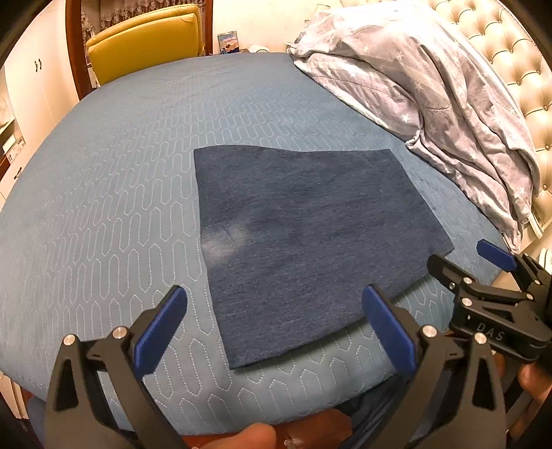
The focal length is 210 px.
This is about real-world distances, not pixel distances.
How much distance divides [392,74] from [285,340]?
663 mm

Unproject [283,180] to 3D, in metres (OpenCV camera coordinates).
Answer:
(0.009, -0.064, 0.275)

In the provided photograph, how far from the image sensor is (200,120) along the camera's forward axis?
0.445m

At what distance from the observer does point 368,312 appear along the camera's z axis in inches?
4.01

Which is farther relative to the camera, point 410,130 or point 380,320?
point 410,130

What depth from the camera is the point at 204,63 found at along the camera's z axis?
864 mm

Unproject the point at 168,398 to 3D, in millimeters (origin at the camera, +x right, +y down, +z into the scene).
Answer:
(-114, 177, 149)

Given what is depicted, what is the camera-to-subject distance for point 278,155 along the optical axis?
0.295 metres

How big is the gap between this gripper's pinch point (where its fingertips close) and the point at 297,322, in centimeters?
7.6

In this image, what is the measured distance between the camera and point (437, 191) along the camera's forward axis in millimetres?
390

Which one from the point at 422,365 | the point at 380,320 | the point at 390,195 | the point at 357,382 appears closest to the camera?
the point at 422,365

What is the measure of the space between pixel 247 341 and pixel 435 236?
0.922 ft

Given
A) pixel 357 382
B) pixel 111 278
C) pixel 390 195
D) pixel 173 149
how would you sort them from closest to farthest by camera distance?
pixel 357 382 < pixel 111 278 < pixel 390 195 < pixel 173 149

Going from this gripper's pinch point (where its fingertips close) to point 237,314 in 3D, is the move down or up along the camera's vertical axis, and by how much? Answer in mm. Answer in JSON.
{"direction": "down", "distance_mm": 46}

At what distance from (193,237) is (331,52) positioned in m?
0.822

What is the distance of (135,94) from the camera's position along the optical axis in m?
0.596

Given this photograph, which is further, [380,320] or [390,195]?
[390,195]

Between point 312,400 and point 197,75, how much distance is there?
107.5 centimetres

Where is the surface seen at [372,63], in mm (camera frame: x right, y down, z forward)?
(290, -499, 449)

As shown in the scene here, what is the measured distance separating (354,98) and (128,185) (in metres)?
0.686

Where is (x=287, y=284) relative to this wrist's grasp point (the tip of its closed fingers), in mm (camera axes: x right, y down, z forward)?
(11, 19, 75)

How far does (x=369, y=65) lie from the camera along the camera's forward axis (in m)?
0.487

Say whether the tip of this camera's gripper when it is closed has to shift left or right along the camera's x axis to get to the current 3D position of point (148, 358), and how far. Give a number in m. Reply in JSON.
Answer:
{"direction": "left", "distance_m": 0.050}

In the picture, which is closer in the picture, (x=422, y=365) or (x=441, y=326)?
(x=422, y=365)

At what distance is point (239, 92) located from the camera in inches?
22.23

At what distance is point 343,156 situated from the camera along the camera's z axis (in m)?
0.310

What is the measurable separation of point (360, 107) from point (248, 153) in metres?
0.498
